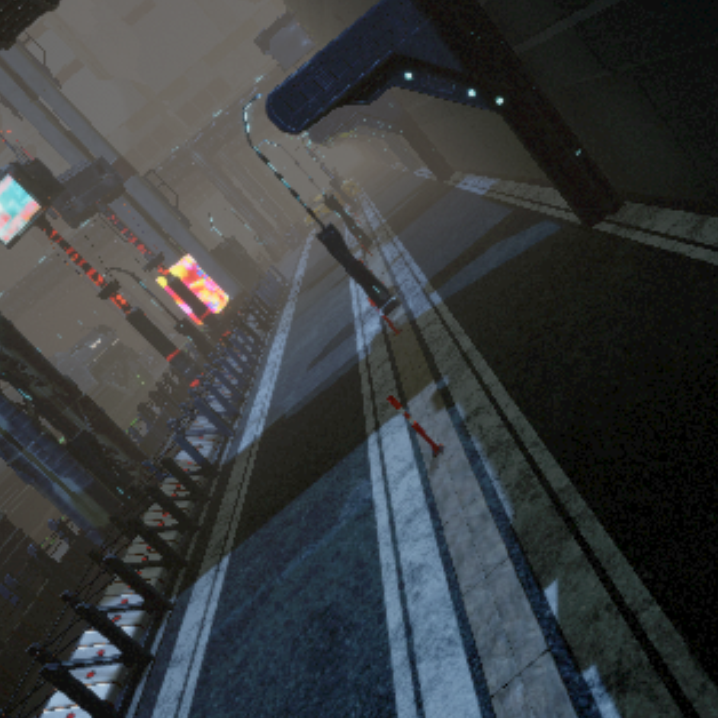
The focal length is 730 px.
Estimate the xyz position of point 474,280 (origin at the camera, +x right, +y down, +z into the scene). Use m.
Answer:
(2.36, -1.60, 14.53)

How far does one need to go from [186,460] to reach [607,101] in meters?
12.1

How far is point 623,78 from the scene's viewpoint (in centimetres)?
863

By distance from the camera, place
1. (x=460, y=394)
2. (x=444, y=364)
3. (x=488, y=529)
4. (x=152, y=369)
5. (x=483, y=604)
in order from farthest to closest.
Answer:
1. (x=152, y=369)
2. (x=444, y=364)
3. (x=460, y=394)
4. (x=488, y=529)
5. (x=483, y=604)

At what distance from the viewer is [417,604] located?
716 cm

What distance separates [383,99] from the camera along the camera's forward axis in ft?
91.7

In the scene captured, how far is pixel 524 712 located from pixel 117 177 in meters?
29.1

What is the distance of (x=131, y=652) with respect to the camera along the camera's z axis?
35.6 feet

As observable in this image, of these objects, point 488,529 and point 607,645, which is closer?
point 607,645

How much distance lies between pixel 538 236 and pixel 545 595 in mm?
9090

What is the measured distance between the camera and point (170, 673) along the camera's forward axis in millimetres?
10239

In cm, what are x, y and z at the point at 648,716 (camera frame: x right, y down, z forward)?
(175, 214, 439)

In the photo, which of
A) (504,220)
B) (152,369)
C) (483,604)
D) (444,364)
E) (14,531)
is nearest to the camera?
(483,604)

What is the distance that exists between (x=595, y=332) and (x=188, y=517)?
878cm

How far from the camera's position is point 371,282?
1710 cm

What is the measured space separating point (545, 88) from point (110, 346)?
4139 centimetres

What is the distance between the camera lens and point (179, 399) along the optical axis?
28609mm

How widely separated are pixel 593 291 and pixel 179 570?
8.37 meters

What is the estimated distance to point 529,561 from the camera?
6.42 metres

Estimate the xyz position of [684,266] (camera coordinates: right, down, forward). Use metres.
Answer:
(3.96, -1.11, 8.39)

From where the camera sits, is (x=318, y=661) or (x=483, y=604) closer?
(x=483, y=604)

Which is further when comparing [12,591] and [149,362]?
[149,362]

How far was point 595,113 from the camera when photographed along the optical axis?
34.1 ft
